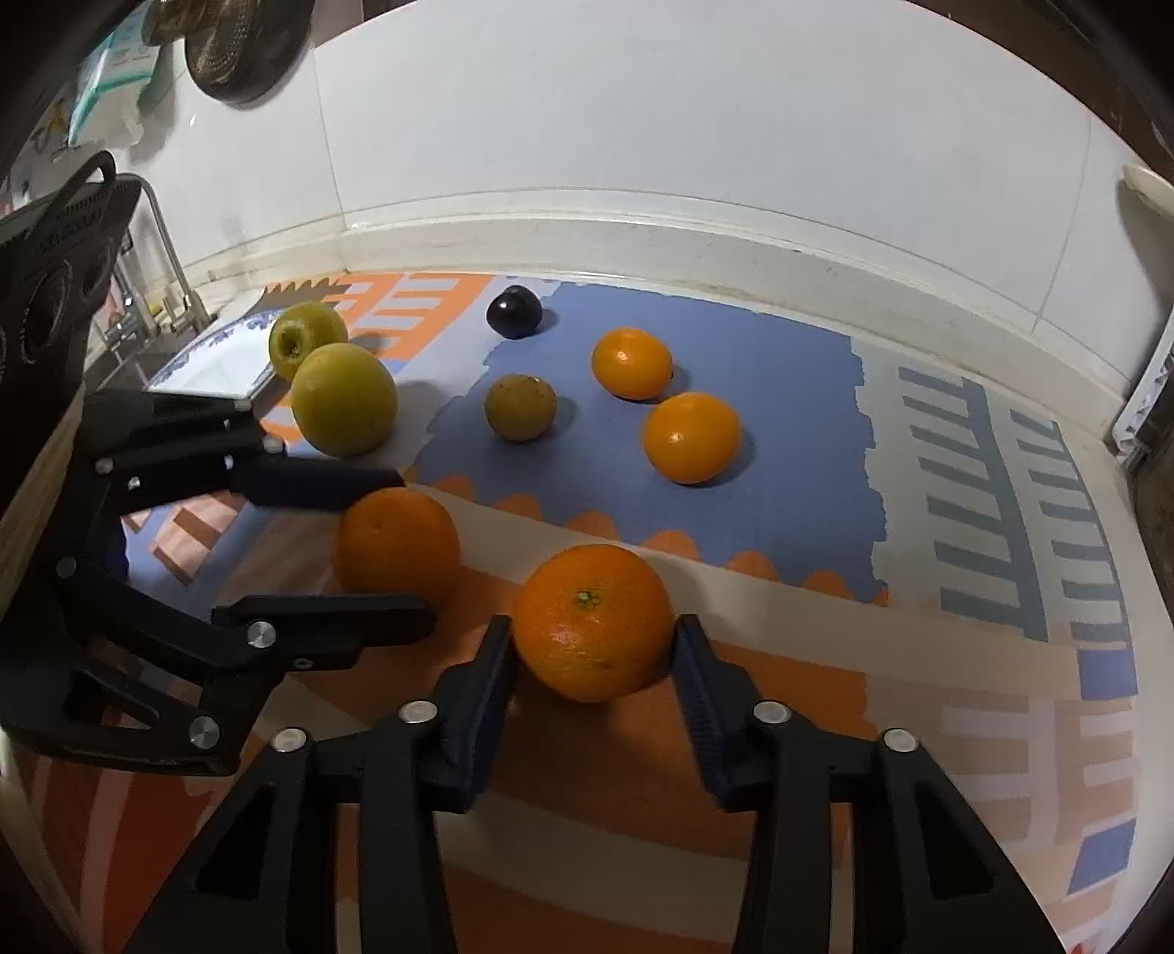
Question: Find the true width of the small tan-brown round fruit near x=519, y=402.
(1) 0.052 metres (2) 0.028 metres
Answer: (2)

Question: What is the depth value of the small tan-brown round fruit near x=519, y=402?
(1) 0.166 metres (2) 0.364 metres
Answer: (1)

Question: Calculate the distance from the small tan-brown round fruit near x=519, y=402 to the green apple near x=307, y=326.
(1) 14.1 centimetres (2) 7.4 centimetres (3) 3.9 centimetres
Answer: (1)

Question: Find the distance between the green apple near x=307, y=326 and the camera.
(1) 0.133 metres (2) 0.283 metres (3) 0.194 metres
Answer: (3)

